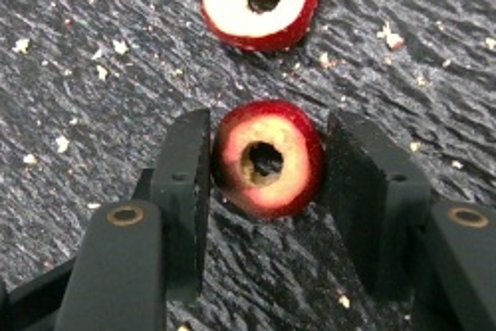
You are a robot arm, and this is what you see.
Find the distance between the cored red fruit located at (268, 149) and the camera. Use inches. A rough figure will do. 4 in
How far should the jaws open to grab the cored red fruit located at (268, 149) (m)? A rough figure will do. 0.02 m
